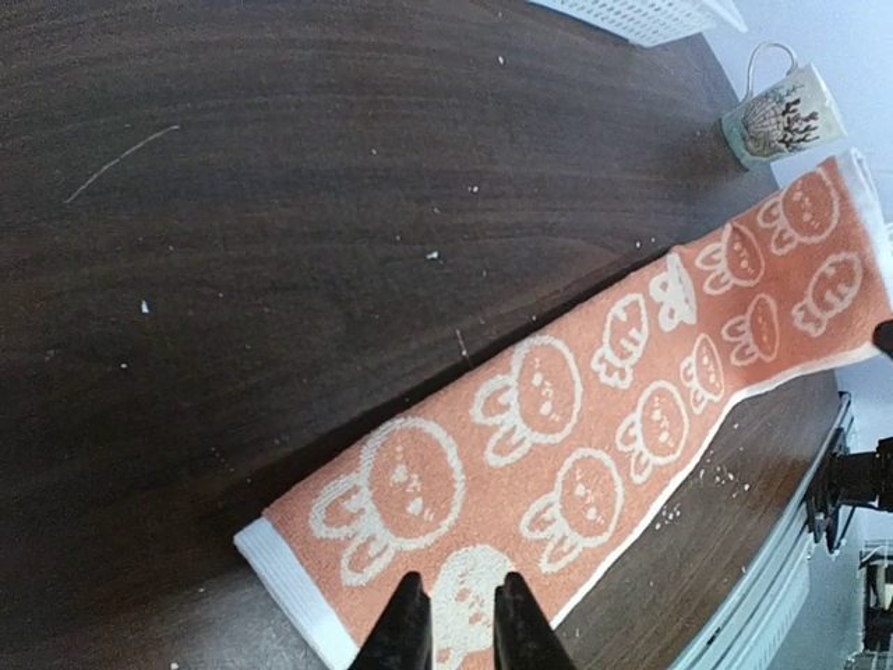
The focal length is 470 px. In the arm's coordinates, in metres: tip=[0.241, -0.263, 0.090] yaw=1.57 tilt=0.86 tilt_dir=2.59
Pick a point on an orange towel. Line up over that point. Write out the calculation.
Orange towel: pixel (535, 468)
Where the gripper would land: (360, 549)
Gap right in the image ≈ 0.084 m
Gap up in the image ≈ 0.030 m
Image right, in the arm's axes = (cos(yaw), sin(yaw)) = (cos(1.57), sin(1.57)) = (0.001, 1.000)
Image up, in the arm's axes = (-sin(yaw), cos(yaw)) = (-1.000, 0.001)
Move = gap right * image right + gap up * image up = 0.084 * (0.001, 1.000) + 0.030 * (-1.000, 0.001) = (-0.030, 0.084) m
Goal = tip + move = (0.241, -0.263) + (-0.030, 0.084) = (0.211, -0.179) m
Distance to move = sqrt((-0.030)^2 + 0.084^2) = 0.089 m
Lined up already (within 0.02 m)? 0.089 >= 0.02, so no
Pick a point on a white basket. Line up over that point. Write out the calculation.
White basket: pixel (646, 21)
Where the gripper would land: (360, 549)
Gap right in the image ≈ 0.208 m
Gap up in the image ≈ 0.396 m
Image right, in the arm's axes = (cos(yaw), sin(yaw)) = (cos(1.57), sin(1.57)) = (0.001, 1.000)
Image up, in the arm's axes = (-sin(yaw), cos(yaw)) = (-1.000, 0.001)
Move = gap right * image right + gap up * image up = 0.208 * (0.001, 1.000) + 0.396 * (-1.000, 0.001) = (-0.396, 0.208) m
Goal = tip + move = (0.241, -0.263) + (-0.396, 0.208) = (-0.155, -0.055) m
Distance to move = sqrt((-0.396)^2 + 0.208^2) = 0.447 m
Lined up already (within 0.02 m)? 0.447 >= 0.02, so no
